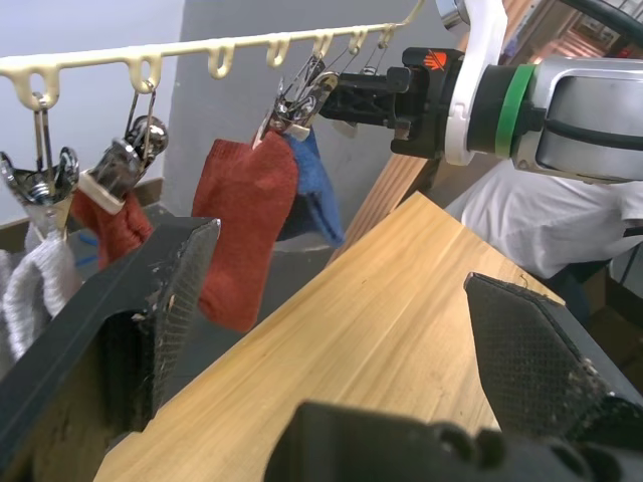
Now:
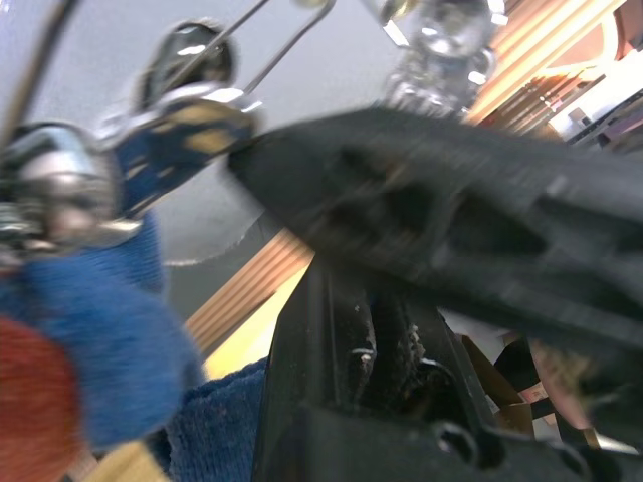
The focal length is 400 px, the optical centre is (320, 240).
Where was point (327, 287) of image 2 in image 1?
[360, 113]
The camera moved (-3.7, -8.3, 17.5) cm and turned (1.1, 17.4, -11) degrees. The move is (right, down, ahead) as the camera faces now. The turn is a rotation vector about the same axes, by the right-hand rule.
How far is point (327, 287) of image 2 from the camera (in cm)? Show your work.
Match in image 1: (360, 113)
Lens distortion: small
Without the rotation = (360, 113) rotated by (-1.1, -17.4, 11) degrees = (261, 119)
Shift in y = 119 - 287 = -168 px
Pixels from centre = 119 - 240 = -121 px
Depth = (focal length * move down - pixels from centre * move ahead) / shift = (400 * (-8.3) - (-121) * 17.5) / (-168) = (-3320 - (-2117.5)) / (-168) = -1202.5 / (-168) = 7.2 cm
